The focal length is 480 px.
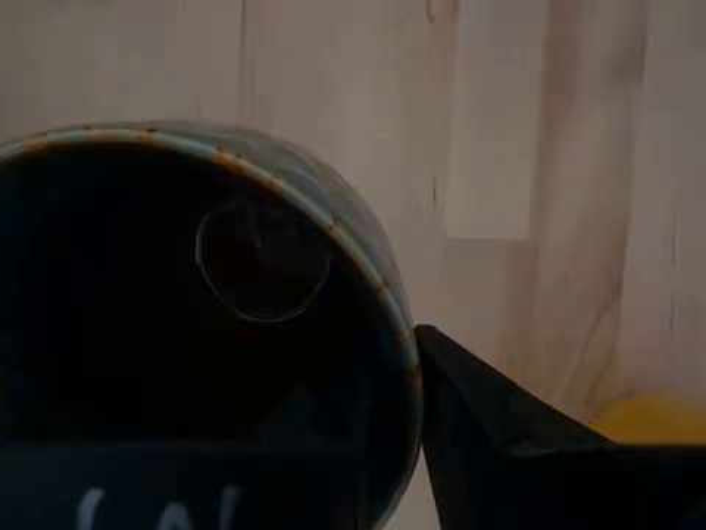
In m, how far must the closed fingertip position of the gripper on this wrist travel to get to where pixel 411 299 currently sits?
0.100

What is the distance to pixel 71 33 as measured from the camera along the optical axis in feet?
0.591

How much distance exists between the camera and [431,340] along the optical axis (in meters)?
0.096

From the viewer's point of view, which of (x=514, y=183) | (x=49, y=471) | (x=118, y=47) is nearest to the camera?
(x=49, y=471)

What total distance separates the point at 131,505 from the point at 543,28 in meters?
0.235

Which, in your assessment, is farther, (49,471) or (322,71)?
(322,71)

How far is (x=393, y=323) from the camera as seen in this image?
3.11 inches

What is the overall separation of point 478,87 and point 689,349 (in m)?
0.166

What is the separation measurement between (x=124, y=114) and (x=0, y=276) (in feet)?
0.345

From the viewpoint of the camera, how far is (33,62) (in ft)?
0.586

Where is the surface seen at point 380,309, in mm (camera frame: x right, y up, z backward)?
(5, -7, -79)

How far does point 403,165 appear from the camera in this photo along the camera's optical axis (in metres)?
0.204

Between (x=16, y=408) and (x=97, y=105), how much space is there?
0.126m

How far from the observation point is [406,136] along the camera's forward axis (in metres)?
0.203

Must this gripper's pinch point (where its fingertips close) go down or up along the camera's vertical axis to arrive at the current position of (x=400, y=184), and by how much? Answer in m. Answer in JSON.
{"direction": "up", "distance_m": 0.054}

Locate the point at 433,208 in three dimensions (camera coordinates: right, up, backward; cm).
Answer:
(3.5, 2.5, -20.7)

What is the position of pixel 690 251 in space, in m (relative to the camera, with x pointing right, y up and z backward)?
(0.165, 0.007, -0.229)

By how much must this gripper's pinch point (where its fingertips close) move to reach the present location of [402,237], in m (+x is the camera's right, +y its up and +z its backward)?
(0.010, 0.032, -0.096)

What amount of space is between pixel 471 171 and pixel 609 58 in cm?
8.4

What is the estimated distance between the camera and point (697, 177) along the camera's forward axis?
22.6cm

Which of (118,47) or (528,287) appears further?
(528,287)

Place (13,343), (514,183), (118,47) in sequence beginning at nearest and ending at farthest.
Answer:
1. (13,343)
2. (118,47)
3. (514,183)

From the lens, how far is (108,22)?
0.182m

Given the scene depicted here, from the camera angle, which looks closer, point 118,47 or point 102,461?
point 102,461

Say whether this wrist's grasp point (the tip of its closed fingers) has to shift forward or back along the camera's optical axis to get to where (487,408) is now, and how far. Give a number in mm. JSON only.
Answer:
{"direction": "back", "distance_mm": 42}

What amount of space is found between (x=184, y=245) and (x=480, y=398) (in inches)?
5.22

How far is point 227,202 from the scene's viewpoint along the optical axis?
17.4 cm
